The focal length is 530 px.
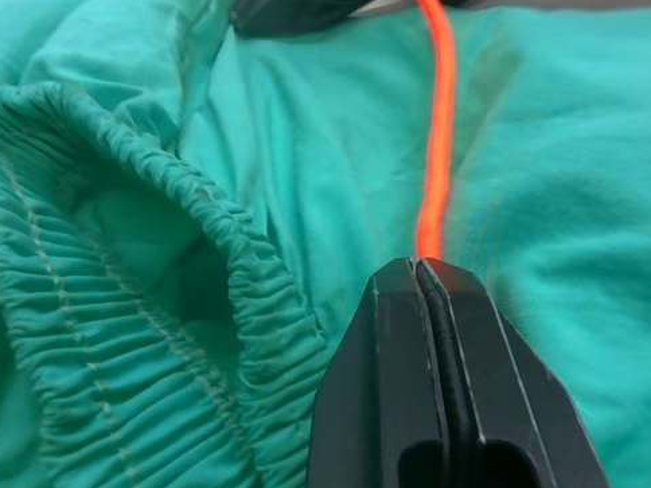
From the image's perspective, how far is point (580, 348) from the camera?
0.276ft

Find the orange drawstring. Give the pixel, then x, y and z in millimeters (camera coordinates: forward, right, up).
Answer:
(435, 114), at (122, 26, 30)

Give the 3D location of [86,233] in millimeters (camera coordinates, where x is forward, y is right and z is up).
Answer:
(100, -44, 2)

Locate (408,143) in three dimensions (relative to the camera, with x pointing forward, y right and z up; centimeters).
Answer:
(12.5, 2.0, 2.4)

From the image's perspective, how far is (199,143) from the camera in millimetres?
121

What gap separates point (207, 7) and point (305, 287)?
0.341 ft

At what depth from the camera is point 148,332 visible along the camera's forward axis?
0.090 metres

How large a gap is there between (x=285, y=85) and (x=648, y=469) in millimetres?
114

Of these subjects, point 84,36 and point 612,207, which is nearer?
point 612,207

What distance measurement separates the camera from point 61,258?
92mm

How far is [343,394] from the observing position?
63 mm

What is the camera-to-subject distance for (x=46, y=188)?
0.102 meters

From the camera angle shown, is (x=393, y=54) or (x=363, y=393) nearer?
(x=363, y=393)

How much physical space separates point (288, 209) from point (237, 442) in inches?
1.91

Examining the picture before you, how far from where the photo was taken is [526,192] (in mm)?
99

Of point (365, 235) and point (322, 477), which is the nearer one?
point (322, 477)

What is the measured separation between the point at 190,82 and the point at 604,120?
0.101 meters

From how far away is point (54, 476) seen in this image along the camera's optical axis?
0.075 metres

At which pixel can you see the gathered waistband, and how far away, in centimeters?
(129, 356), 8.6 centimeters
